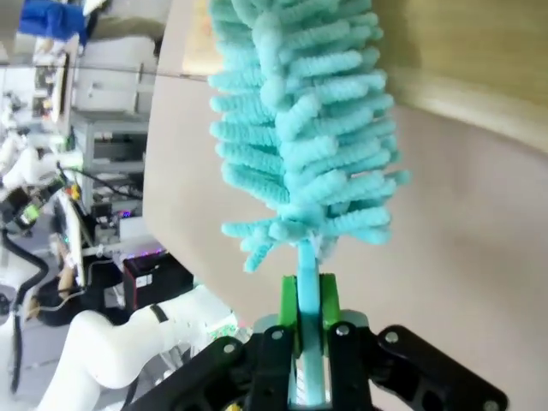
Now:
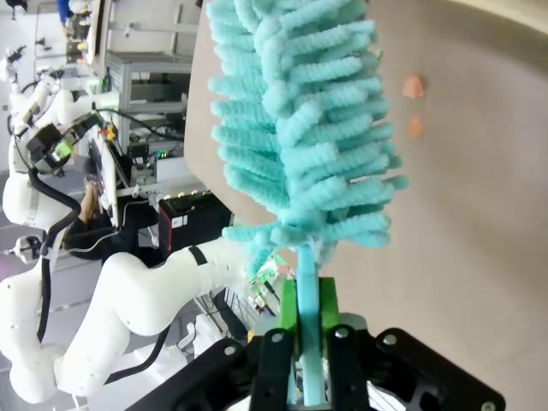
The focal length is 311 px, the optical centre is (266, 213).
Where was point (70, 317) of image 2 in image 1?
[40, 375]
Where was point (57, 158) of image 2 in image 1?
[26, 221]
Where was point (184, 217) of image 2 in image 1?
[148, 277]
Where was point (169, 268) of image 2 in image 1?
[133, 325]
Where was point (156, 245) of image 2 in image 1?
[122, 305]
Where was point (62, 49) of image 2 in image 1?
[28, 104]
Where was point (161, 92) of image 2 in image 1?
[123, 152]
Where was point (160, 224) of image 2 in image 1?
[125, 284]
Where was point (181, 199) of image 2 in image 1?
[144, 258]
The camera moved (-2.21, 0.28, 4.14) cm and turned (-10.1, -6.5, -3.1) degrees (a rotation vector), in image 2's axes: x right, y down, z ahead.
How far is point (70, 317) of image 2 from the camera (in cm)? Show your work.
Same point in image 1: (40, 375)
Lens distortion: too large to triangulate
Depth ≈ 256.7 cm
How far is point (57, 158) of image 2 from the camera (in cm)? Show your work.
Same point in image 1: (26, 221)
Lens distortion: too large to triangulate
Depth ≈ 43.4 cm
